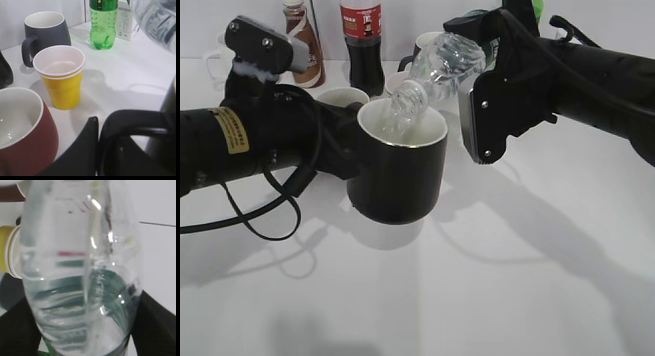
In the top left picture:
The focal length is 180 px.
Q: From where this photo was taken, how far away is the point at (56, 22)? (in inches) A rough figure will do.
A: approximately 15 inches
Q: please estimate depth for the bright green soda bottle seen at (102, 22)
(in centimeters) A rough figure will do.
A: approximately 39 centimeters
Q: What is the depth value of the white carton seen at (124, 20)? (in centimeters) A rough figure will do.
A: approximately 43 centimeters
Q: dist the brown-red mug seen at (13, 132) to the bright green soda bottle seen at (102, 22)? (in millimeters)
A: approximately 282 millimeters
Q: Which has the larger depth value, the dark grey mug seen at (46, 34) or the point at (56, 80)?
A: the dark grey mug seen at (46, 34)
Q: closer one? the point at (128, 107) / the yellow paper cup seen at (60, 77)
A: the yellow paper cup seen at (60, 77)
